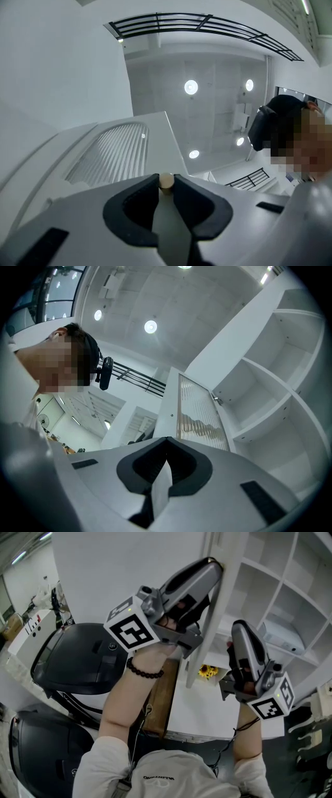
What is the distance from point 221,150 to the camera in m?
6.07

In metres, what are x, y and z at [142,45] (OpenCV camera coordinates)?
(-0.961, -3.574, 3.055)

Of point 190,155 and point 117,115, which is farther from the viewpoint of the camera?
point 190,155

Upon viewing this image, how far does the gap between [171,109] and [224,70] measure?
10.640ft

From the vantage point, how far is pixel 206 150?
5990 millimetres

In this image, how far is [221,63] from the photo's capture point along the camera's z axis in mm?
3511

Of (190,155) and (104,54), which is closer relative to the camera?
(104,54)

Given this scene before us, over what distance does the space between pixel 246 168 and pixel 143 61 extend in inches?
322.57

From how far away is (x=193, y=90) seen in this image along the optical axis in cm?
330.0

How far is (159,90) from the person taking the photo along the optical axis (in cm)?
422.2

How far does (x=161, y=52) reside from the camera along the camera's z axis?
8.221ft

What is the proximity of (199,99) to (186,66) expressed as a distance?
1.69m

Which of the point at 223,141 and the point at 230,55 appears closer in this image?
the point at 230,55

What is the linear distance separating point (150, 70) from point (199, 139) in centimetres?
452.8

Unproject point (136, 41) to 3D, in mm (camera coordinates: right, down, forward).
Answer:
(-1195, -3723, 2936)

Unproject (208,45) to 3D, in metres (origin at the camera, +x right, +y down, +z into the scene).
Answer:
(1.468, -2.932, 2.414)

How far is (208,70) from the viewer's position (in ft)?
12.31

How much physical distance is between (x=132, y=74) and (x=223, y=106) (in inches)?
190.52

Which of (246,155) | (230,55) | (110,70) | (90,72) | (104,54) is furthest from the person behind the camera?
(246,155)

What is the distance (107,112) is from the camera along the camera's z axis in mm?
897

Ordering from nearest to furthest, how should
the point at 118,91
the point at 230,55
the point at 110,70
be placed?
the point at 110,70
the point at 118,91
the point at 230,55

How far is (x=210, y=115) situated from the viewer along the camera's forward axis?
4.92m

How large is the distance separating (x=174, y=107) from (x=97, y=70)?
414.8cm
